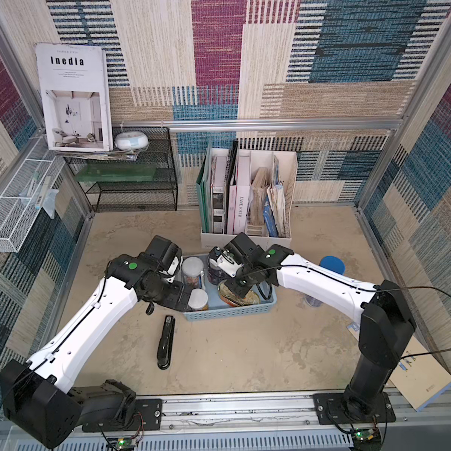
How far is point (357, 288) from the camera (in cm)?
50.2
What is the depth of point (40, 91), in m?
0.781
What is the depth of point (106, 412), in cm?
59.5
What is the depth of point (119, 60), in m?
0.810
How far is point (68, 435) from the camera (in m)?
0.442
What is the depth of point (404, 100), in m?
0.921
